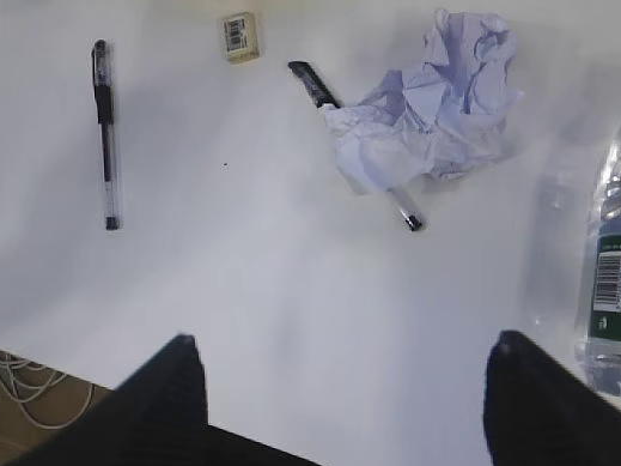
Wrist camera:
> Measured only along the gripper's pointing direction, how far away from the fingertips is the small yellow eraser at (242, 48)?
13.4 inches
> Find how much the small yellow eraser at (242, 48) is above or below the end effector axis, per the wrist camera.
0.6 inches up
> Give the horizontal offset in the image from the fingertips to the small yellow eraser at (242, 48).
2.5 inches left
